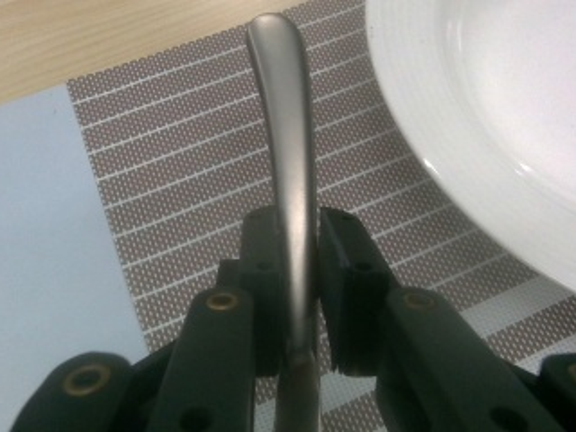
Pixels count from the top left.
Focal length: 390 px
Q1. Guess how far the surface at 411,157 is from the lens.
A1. 16.4 cm.

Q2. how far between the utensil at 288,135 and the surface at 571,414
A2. 7.4 cm.

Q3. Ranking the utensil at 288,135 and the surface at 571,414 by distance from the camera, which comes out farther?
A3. The utensil at 288,135.

